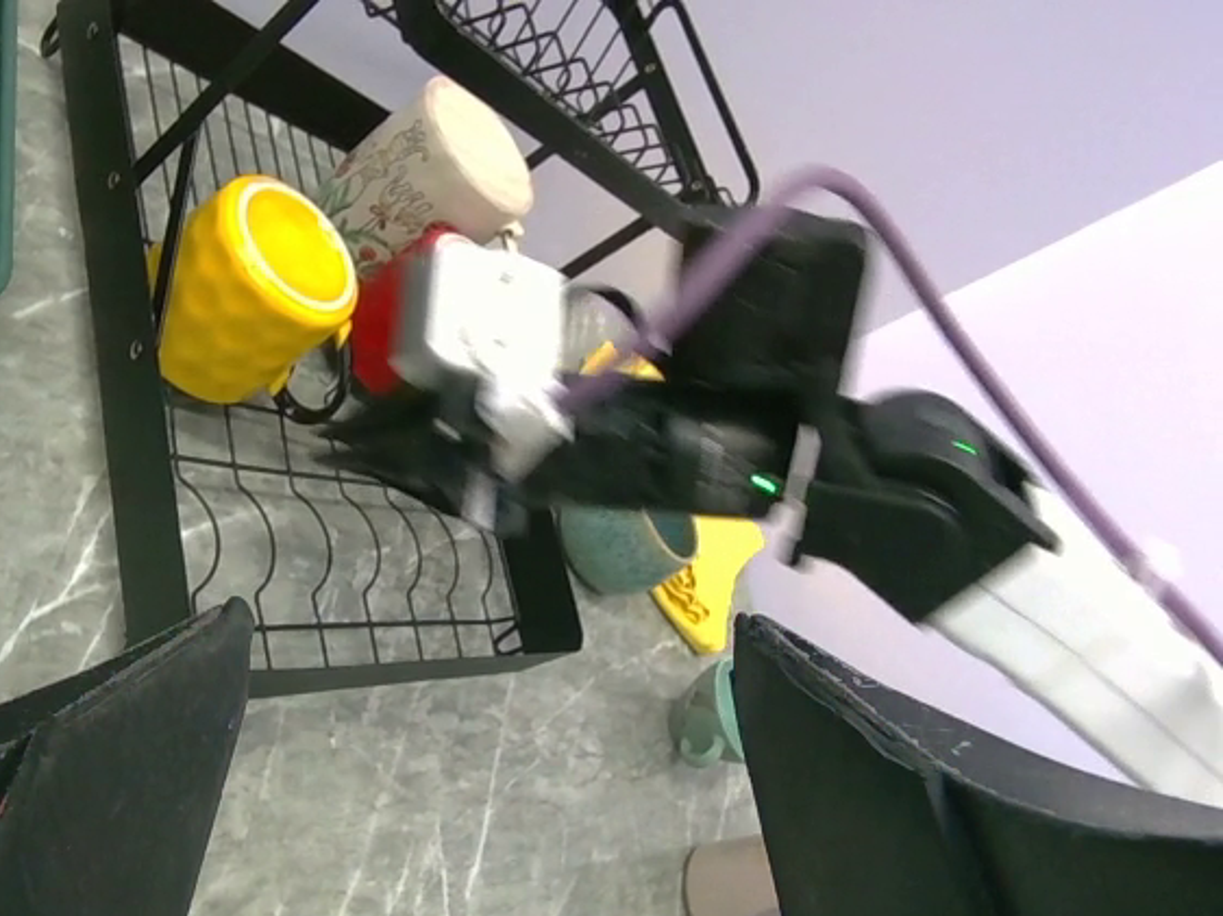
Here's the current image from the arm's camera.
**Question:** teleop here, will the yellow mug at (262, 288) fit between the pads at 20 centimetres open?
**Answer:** yep

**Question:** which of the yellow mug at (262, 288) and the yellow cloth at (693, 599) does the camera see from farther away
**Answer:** yellow cloth

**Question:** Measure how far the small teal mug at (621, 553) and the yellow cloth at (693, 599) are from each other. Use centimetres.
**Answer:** 16.5

